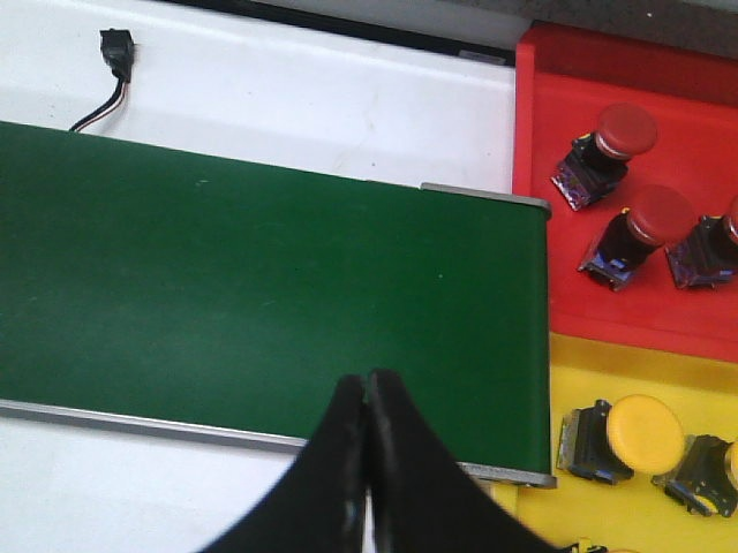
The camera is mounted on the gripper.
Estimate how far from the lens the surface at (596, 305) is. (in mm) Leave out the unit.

386

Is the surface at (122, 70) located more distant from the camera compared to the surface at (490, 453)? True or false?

true

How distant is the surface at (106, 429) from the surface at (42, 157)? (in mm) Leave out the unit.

152

